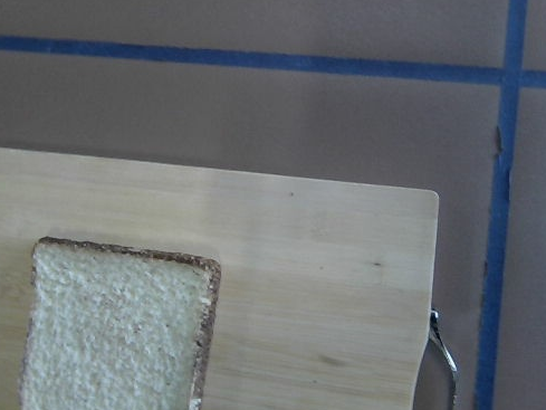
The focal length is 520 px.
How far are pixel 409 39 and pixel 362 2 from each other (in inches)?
1.45

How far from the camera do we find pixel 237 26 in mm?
322

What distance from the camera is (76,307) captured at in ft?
1.004

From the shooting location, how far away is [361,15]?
31.2 cm

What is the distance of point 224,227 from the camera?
0.302 meters

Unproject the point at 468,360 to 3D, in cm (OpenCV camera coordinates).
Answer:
(10.9, 8.6, 28.8)

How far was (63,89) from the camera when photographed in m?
0.336

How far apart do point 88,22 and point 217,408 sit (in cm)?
25.4

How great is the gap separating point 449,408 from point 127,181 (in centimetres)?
22.6

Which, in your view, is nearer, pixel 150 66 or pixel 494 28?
pixel 494 28

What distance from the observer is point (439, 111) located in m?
0.301

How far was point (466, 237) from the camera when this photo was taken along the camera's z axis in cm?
29.3

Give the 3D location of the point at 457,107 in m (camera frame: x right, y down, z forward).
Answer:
(0.107, -0.057, 0.299)

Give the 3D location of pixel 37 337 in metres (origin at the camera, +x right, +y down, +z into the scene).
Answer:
(-0.140, 0.079, 0.308)

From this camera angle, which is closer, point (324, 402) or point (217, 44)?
point (324, 402)

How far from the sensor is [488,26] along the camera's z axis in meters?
0.301

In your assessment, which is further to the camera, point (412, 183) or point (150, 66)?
point (150, 66)

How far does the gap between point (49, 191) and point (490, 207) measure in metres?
0.263

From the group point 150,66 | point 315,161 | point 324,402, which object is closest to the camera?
point 324,402

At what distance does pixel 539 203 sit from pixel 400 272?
0.290 feet

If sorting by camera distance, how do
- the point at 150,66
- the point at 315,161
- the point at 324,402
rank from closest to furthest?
the point at 324,402 → the point at 315,161 → the point at 150,66

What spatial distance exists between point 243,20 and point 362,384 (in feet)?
0.745

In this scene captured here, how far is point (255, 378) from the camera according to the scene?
0.291 meters
